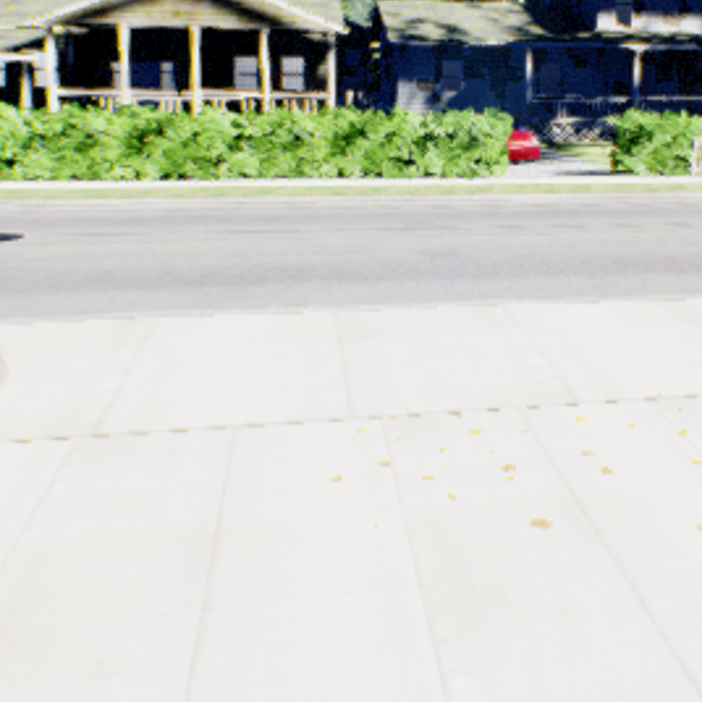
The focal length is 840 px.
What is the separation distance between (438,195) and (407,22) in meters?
22.8

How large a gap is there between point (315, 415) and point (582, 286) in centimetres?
549

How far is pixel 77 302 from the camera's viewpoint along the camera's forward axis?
11.6 meters

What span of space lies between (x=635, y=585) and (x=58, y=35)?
112ft

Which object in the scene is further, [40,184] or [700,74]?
[700,74]

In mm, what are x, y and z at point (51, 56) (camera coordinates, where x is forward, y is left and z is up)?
(30630, 10696, 10763)

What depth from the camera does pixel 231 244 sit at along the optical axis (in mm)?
14923

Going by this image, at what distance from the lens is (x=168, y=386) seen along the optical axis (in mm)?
8595

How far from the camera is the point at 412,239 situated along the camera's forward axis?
15.2 meters

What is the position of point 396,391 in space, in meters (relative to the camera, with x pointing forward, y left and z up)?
(8.30, -0.48, -0.33)

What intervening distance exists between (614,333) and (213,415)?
180 inches

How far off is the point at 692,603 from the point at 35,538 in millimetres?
4186

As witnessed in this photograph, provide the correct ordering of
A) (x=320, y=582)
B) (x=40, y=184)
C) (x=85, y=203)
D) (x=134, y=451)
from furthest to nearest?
(x=40, y=184) > (x=85, y=203) > (x=134, y=451) > (x=320, y=582)

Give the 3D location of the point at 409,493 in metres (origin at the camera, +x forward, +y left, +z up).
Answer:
(6.49, -0.47, -0.99)

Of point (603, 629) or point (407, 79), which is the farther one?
point (407, 79)

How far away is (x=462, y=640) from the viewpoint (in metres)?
4.95

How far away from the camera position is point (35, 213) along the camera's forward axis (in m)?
18.3

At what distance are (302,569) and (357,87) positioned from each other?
56.7 m

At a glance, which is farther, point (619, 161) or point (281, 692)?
point (619, 161)

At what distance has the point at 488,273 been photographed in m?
12.6

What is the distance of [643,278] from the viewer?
478 inches

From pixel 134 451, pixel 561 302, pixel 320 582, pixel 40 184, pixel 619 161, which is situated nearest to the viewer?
pixel 320 582

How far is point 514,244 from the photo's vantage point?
1462cm
